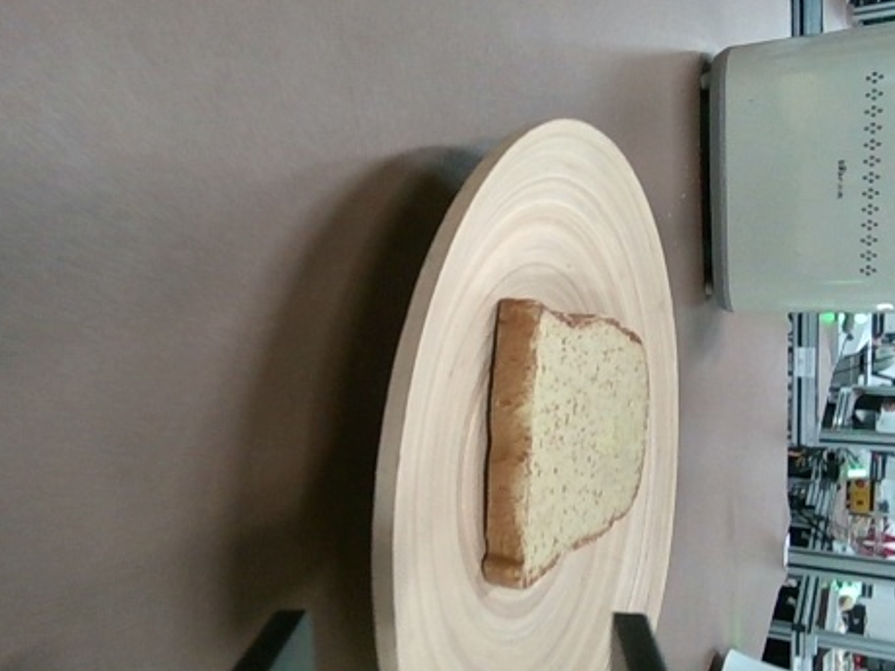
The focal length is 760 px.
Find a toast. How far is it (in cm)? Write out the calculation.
Pixel: (570, 434)
Edges: (557, 562), (574, 314)
Size in the image = √((574 − 557)² + (562 − 314)²) = 249 px
Physical size ≈ 10.9 cm
Distance = focal length × physical size / size in the image = 760 × 10.9 / 249 = 33.3 cm
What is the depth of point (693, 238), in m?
0.696
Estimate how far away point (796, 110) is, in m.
0.654
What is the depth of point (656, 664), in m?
0.135
